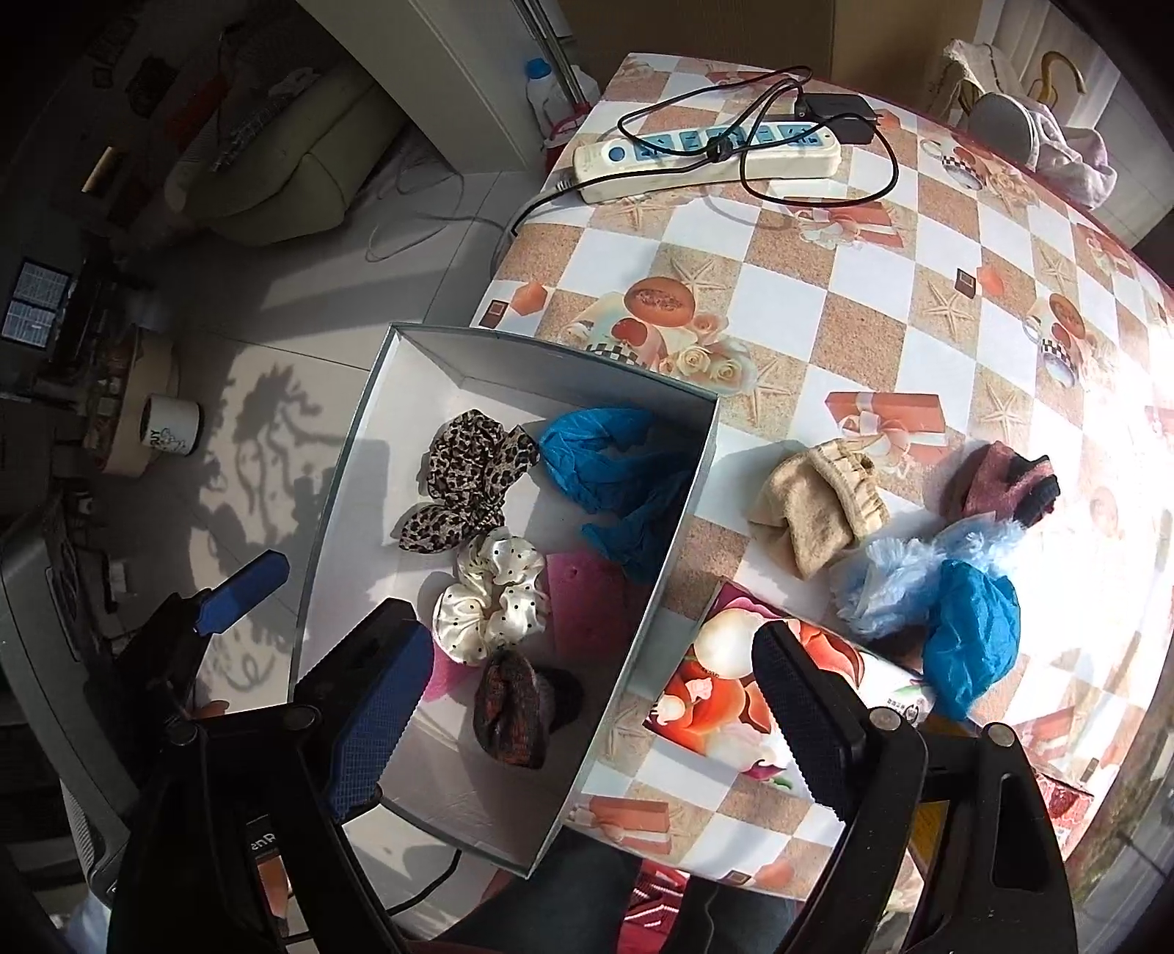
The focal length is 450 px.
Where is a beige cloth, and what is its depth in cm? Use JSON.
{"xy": [821, 498], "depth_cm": 23.4}
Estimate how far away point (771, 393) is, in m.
0.28
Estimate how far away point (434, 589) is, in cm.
32.8
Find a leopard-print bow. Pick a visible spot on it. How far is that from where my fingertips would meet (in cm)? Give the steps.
Where the fingertips would meet: pixel (595, 626), depth ≈ 12.9 cm
Leopard-print bow: pixel (475, 461), depth ≈ 29.3 cm
Forward = object depth - fingertip depth = 29.3 - 12.9 = 16.4 cm
Right of the fingertips ≈ -7.9 cm
Down from the fingertips ≈ -6.3 cm
Distance = √(forward² + right² + down²) = √(16.4² + (-7.9)² + (-6.3)²) = 19.3 cm
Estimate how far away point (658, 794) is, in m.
0.27
